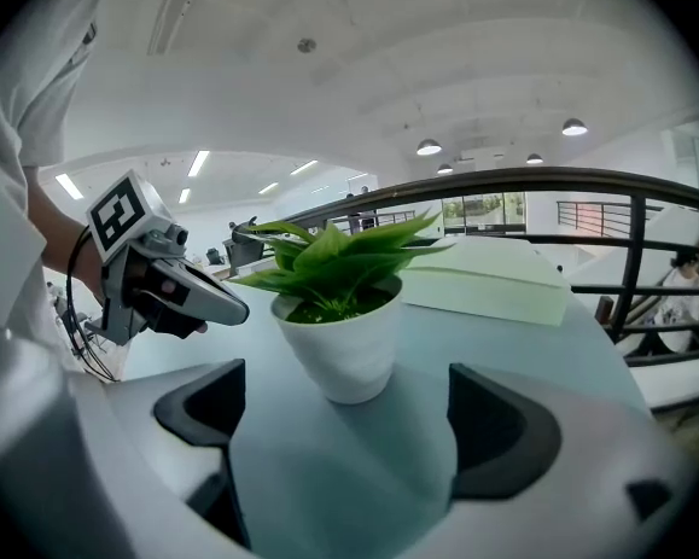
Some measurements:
### If you stretched a string from the surface at (x=450, y=187) straight to the surface at (x=321, y=123), how long would it be?
3.25 metres

### Would you say the surface at (x=450, y=187) is behind the surface at (x=443, y=169), depth-wise, from the camera's view?
Nope

### Identify the one closer to the camera: the surface at (x=221, y=141) or the surface at (x=242, y=242).
The surface at (x=242, y=242)

### i need the depth for the surface at (x=449, y=128)
3.48 metres

